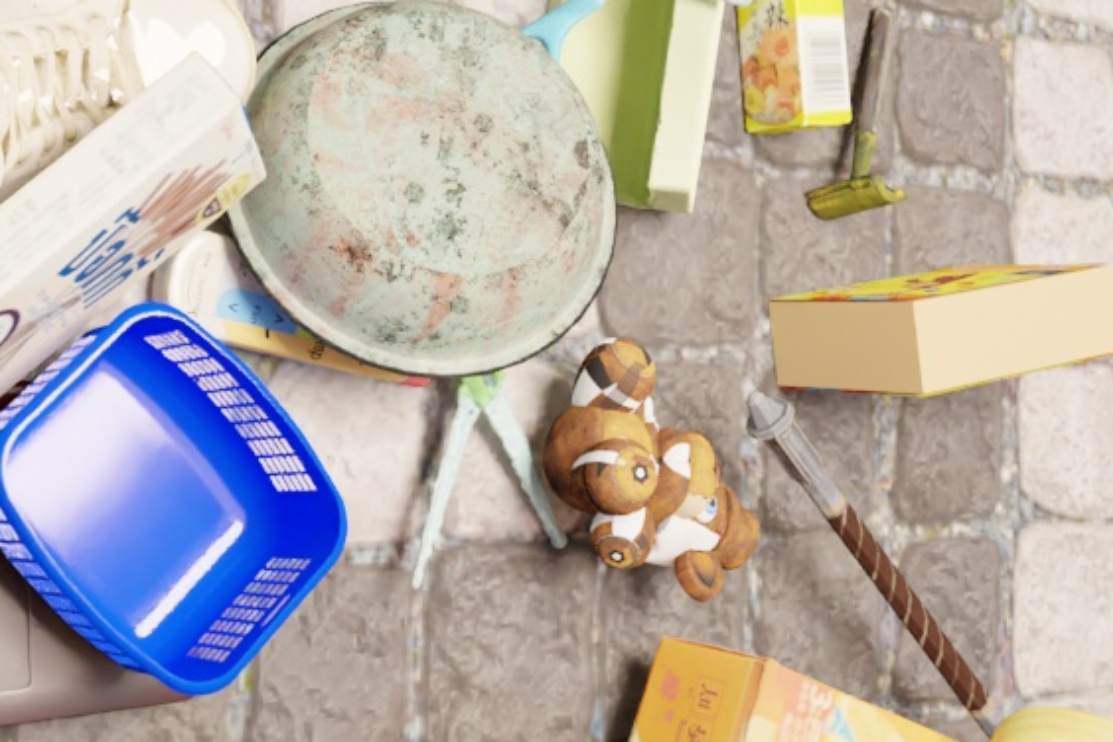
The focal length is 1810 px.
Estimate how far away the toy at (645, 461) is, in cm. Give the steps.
Edge pixels: (575, 380), (721, 589)
True span: about 10.4 cm
Span in pixels = sqrt((721 - 575)^2 + (589 - 380)^2) = 255 px
Distance from the camera = focal length * true span / span in pixels = 1810 * 10.4 / 255 = 73.8 cm
